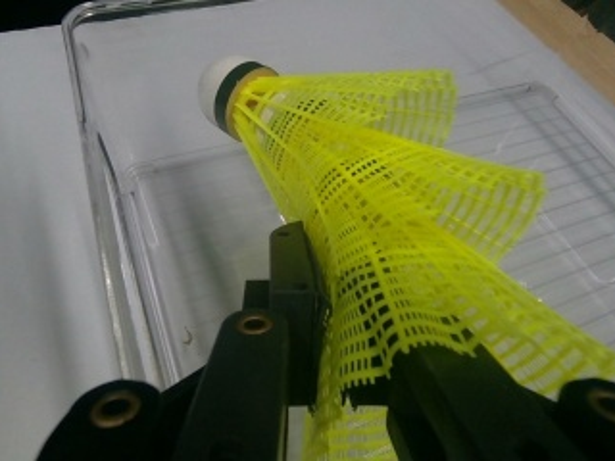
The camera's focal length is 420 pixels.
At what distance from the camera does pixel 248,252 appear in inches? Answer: 7.0
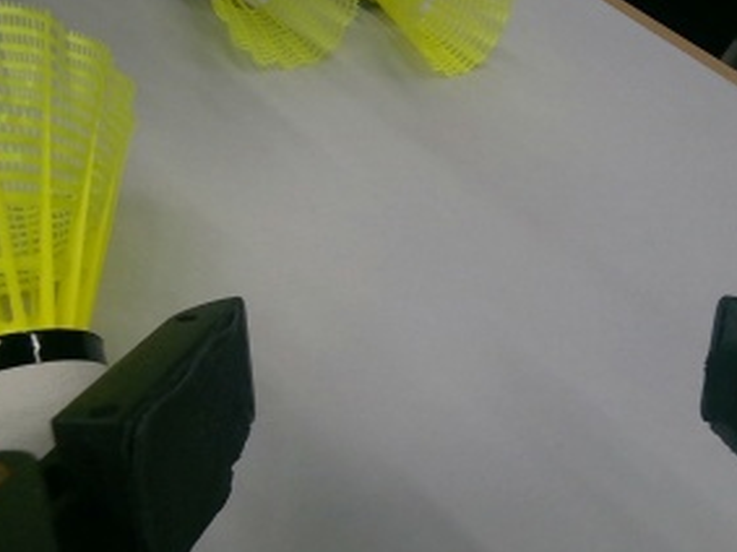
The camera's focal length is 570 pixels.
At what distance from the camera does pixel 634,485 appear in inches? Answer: 5.4
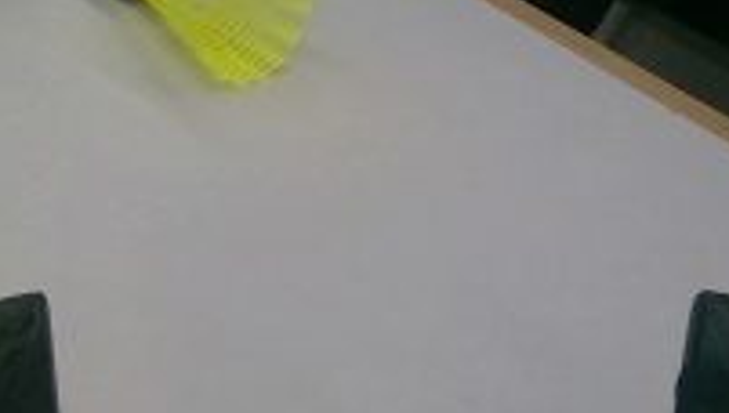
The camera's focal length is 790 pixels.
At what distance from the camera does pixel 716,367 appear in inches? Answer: 3.6
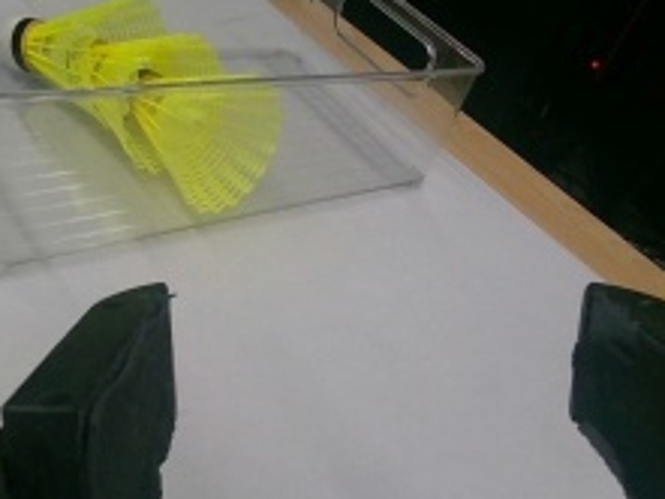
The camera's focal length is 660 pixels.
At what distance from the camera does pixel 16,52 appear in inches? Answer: 13.0
